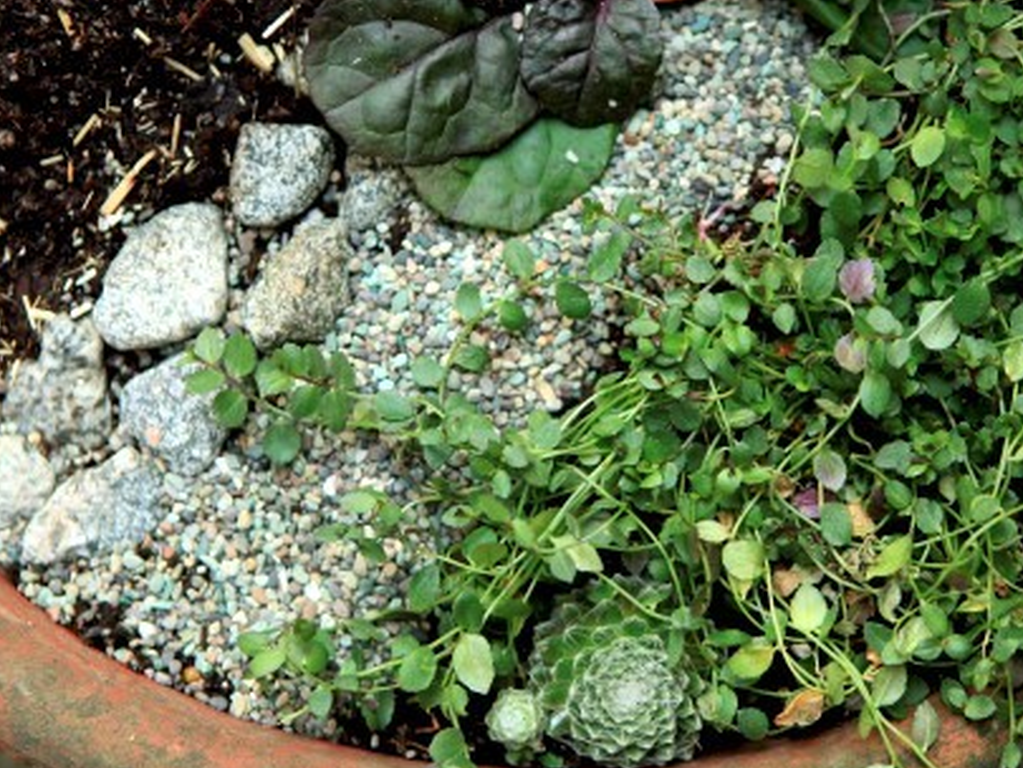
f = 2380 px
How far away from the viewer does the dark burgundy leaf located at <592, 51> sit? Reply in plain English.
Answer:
The depth of the dark burgundy leaf located at <592, 51> is 24.5 in.
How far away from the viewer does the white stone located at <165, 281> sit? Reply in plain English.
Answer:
The depth of the white stone located at <165, 281> is 24.6 in.
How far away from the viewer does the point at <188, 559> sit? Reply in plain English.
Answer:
The depth of the point at <188, 559> is 24.5 in.
